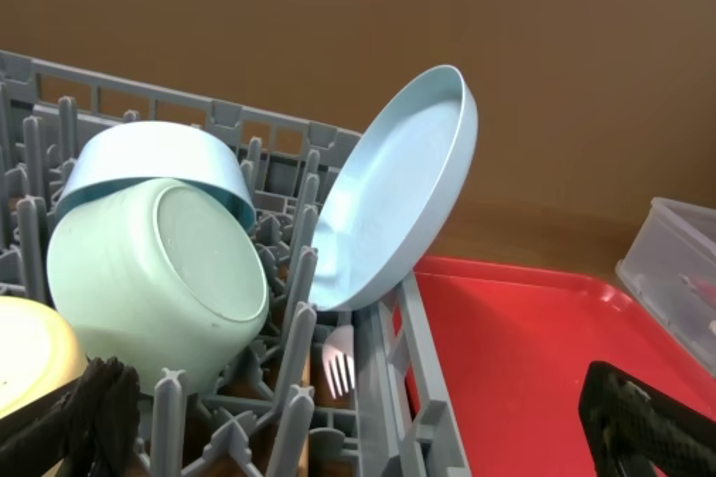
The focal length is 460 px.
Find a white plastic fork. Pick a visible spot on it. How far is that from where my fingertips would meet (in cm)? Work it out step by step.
Where the fingertips would meet: at (355, 386), depth ≈ 9.5 cm
White plastic fork: at (340, 364), depth ≈ 29.1 cm
Ahead = object depth - fingertip depth = 29.1 - 9.5 = 19.6 cm
Right of the fingertips ≈ -1.2 cm
Down from the fingertips ≈ 5.6 cm
Distance = √(ahead² + right² + down²) = √(19.6² + (-1.2)² + 5.6²) = 20.4 cm
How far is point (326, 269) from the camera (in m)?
0.355
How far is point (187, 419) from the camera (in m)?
0.255
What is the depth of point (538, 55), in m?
0.583
